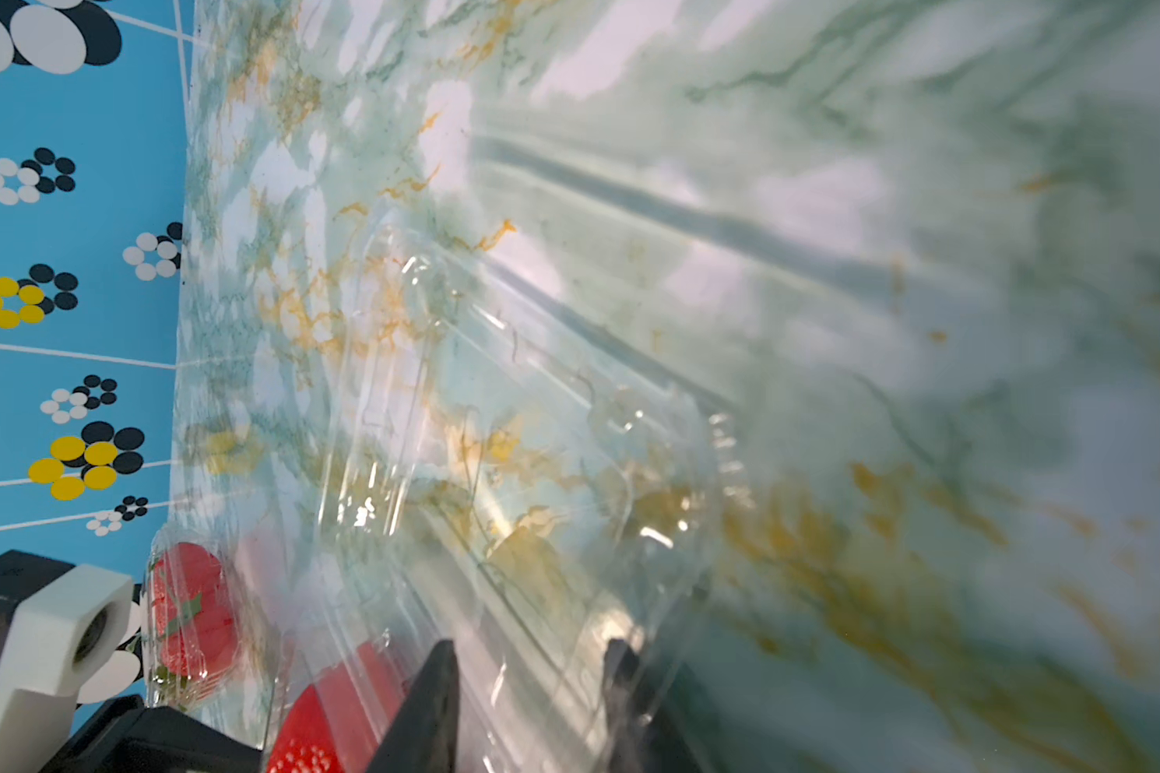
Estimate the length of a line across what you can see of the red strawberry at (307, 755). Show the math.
Physical size ≈ 2.0 cm
Edge pixels: (268, 768), (334, 747)
Apparent size = sqrt((334 - 268)^2 + (768 - 747)^2) = 69 px
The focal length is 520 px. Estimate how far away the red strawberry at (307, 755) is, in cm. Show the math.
Depth = focal length * physical size / apparent size = 520 * 2.0 / 69 = 15.1 cm
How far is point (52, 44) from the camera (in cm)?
44.7
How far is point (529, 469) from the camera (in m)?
0.109
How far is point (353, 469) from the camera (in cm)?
17.6
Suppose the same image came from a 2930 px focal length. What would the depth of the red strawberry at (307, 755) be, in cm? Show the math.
Depth = focal length * physical size / apparent size = 2930 * 2.0 / 69 = 84.9 cm
